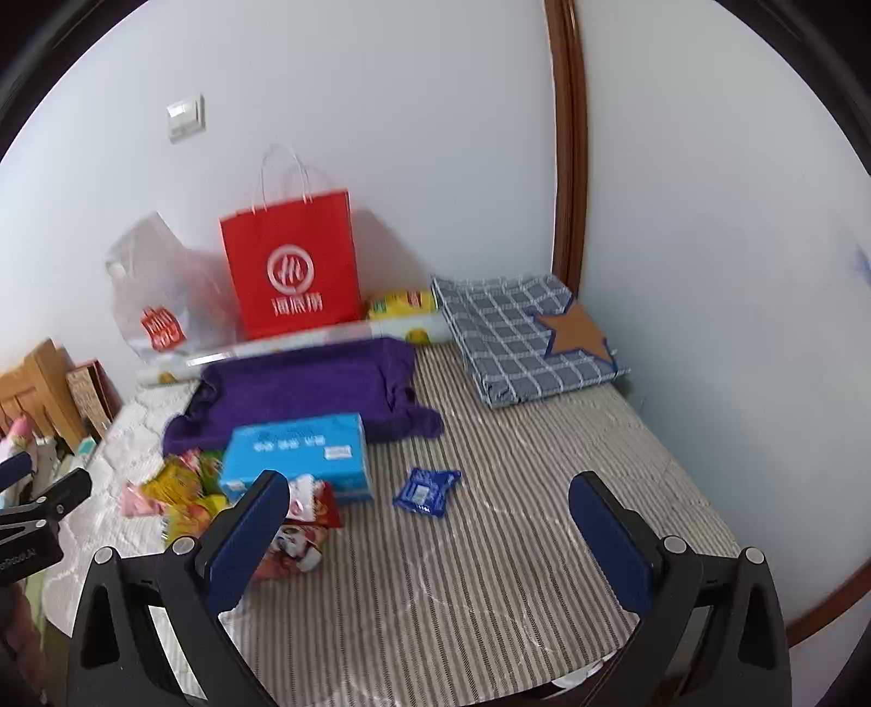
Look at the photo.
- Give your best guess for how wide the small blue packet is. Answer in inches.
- 1.9 inches
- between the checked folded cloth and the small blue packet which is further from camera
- The checked folded cloth
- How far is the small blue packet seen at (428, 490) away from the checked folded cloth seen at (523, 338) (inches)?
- 12.4 inches
